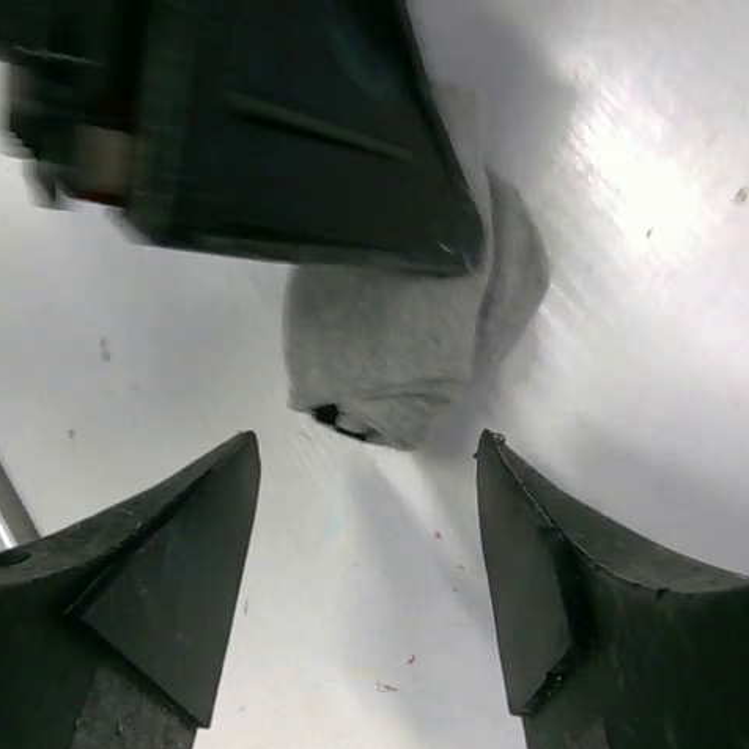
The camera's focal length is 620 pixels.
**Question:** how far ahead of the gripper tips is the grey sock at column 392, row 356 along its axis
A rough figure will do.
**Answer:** Approximately 2 centimetres.

